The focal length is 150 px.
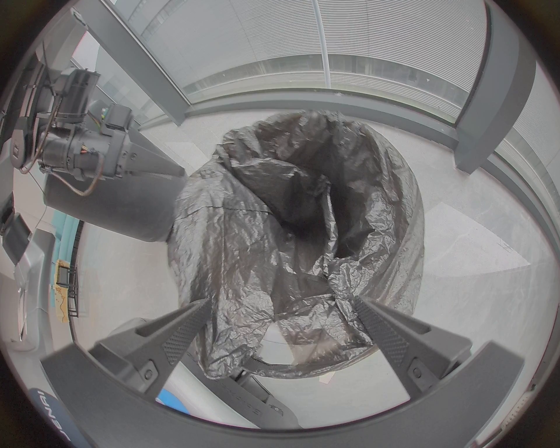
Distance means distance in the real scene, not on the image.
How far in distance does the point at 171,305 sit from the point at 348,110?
0.978 m

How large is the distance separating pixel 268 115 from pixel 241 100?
0.595 feet

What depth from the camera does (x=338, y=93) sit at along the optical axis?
42.3cm

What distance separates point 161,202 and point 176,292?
0.344 metres

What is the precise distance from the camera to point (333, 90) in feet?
1.402

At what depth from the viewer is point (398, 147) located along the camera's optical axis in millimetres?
368

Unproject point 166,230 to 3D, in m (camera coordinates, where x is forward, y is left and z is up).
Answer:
(0.510, 0.446, -0.026)

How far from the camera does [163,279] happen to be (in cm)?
51.4

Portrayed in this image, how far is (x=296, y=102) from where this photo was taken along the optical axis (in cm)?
47.9

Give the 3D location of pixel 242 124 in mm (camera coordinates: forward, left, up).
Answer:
(564, 158, 428)

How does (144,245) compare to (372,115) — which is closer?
(372,115)

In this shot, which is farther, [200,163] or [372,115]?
[200,163]

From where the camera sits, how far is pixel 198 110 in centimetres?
68.4

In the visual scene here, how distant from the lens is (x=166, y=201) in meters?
0.455

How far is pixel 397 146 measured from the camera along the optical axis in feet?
1.211

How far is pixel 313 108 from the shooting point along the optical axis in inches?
18.61

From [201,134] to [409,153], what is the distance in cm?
87.2

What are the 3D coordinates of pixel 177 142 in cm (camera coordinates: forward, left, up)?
(68.8, 57.6, 46.1)

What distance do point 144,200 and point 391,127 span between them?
2.754ft

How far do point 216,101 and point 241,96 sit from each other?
0.179m

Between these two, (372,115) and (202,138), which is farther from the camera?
(202,138)
